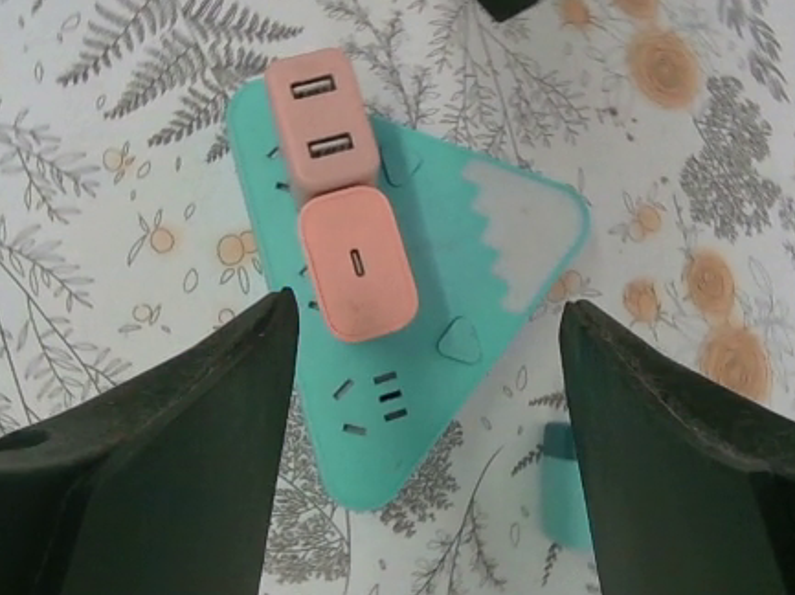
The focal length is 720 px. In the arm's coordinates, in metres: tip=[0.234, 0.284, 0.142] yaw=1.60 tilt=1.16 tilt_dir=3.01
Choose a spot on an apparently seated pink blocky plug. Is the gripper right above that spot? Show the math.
Apparently seated pink blocky plug: pixel (353, 263)
Where the gripper would land: (362, 339)
Error right in the image ≈ -0.003 m
Error up in the image ≈ 0.021 m
Image right, in the arm's axes = (cos(yaw), sin(yaw)) = (cos(1.60), sin(1.60)) = (-0.029, 1.000)
Image up, in the arm's axes = (-sin(yaw), cos(yaw)) = (-1.000, -0.029)
Move = error right × image right + error up × image up = -0.003 × (-0.029, 1.000) + 0.021 × (-1.000, -0.029) = (-0.021, -0.004) m
New position = tip + move = (0.234, 0.284) + (-0.021, -0.004) = (0.213, 0.280) m
Length of the move = √((-0.021)² + (-0.004)²) = 0.021 m
Lined up (within 0.02 m)? 0.021 ≥ 0.02, so no
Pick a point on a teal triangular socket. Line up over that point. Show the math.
Teal triangular socket: pixel (397, 436)
Where the gripper would land: (362, 339)
Error right in the image ≈ 0.022 m
Error up in the image ≈ -0.027 m
Image right, in the arm's axes = (cos(yaw), sin(yaw)) = (cos(1.60), sin(1.60)) = (-0.029, 1.000)
Image up, in the arm's axes = (-sin(yaw), cos(yaw)) = (-1.000, -0.029)
Move = error right × image right + error up × image up = 0.022 × (-0.029, 1.000) + (-0.027) × (-1.000, -0.029) = (0.026, 0.023) m
New position = tip + move = (0.234, 0.284) + (0.026, 0.023) = (0.260, 0.307) m
Length of the move = √(0.026² + 0.023²) = 0.035 m
Lined up before the move (within 0.02 m)? 0.035 ≥ 0.02, so no
